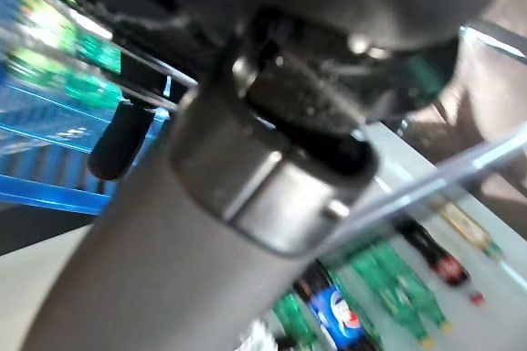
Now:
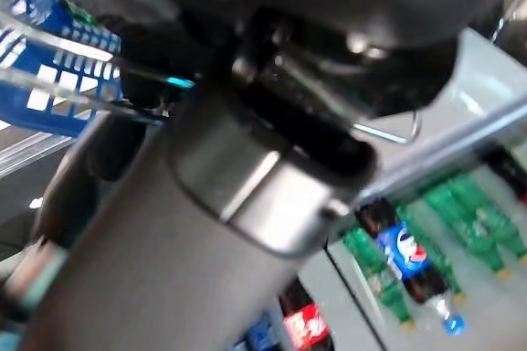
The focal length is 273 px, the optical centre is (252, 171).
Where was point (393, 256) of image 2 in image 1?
[326, 323]
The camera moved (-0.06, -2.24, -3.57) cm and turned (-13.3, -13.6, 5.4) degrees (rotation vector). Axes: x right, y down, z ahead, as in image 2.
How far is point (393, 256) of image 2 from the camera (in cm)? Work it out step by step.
Match in image 1: (326, 323)
Lens distortion: small
Without the rotation = (326, 323) rotated by (13.3, 13.6, -5.4) degrees = (402, 248)
Parallax in x = 402 - 393 = 9 px, too small to triangulate
Estimated depth ≈ 45.1 cm
